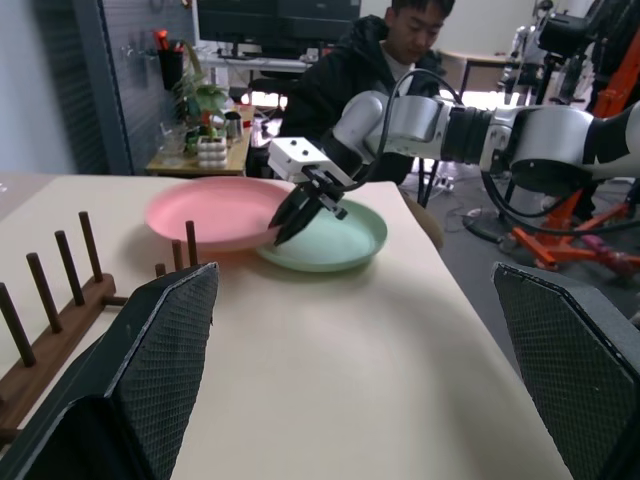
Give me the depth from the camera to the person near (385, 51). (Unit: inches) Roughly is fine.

41 in

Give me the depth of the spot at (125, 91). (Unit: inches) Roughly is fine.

39 in

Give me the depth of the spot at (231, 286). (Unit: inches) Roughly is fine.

17 in

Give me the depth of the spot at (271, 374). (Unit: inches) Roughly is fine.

13 in

